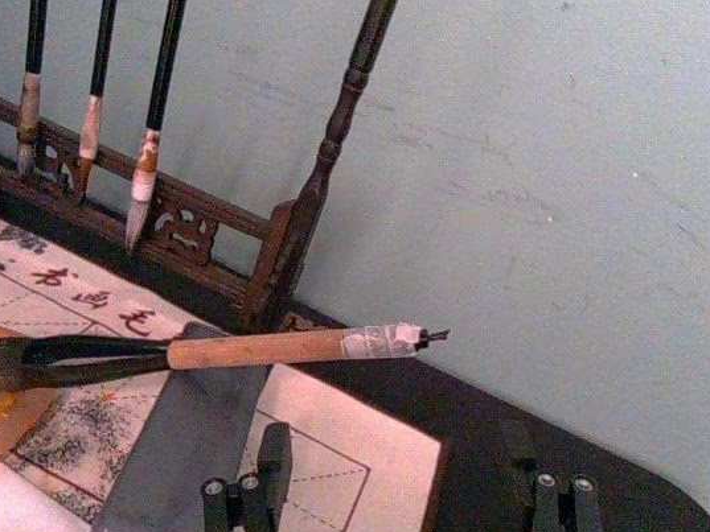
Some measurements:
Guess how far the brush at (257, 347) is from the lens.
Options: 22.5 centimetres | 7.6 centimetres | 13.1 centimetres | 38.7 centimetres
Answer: 22.5 centimetres
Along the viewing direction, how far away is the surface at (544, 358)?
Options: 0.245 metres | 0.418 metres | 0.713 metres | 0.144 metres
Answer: 0.418 metres
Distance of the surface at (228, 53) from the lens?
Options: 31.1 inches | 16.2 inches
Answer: 16.2 inches
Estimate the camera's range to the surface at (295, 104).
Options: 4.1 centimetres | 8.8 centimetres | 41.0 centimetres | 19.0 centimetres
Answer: 41.0 centimetres
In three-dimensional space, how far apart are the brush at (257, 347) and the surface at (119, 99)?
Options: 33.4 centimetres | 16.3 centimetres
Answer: 33.4 centimetres
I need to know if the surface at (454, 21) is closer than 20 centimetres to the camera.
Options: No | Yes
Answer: No
